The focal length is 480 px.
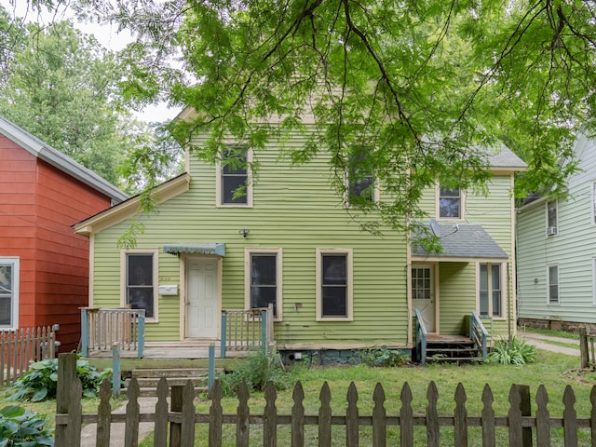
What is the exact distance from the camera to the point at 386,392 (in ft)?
28.6

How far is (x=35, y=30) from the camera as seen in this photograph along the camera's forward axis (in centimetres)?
545

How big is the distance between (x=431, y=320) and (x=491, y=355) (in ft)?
6.56

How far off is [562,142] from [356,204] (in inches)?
117

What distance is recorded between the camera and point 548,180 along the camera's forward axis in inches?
246

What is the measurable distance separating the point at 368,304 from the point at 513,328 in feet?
16.6

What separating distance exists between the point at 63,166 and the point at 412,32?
9888mm

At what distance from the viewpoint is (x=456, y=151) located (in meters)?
6.31

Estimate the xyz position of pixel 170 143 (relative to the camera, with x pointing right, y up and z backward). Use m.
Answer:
(-1.63, 1.02, -6.20)

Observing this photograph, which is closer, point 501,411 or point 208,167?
point 501,411

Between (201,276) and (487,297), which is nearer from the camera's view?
(201,276)

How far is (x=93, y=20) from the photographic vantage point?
210 inches

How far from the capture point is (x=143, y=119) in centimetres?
3400

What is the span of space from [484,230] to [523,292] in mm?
9920

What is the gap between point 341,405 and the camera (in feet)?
24.5

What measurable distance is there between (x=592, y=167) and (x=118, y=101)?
16561 mm

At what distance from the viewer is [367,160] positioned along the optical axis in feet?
21.4

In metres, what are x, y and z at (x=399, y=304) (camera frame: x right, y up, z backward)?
(2.58, -2.08, -12.33)

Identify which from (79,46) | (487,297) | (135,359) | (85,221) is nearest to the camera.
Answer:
(135,359)

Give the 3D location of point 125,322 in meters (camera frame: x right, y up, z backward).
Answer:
(-3.91, -2.25, -10.93)

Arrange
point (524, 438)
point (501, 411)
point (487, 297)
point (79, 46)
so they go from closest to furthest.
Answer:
point (524, 438)
point (501, 411)
point (487, 297)
point (79, 46)

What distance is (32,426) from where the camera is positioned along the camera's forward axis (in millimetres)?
4559

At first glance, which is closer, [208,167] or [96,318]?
[96,318]
